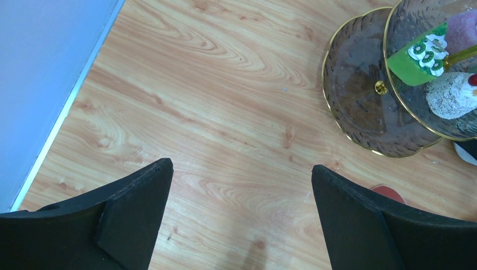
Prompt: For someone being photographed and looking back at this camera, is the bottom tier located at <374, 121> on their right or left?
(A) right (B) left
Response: B

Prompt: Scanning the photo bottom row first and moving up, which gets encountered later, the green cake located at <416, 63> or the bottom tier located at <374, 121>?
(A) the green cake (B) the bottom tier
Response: A

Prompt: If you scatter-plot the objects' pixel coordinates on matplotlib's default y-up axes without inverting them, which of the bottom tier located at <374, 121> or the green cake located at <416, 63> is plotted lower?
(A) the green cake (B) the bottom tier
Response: A

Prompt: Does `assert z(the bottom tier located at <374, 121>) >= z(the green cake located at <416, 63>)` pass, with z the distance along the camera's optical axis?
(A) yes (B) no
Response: A

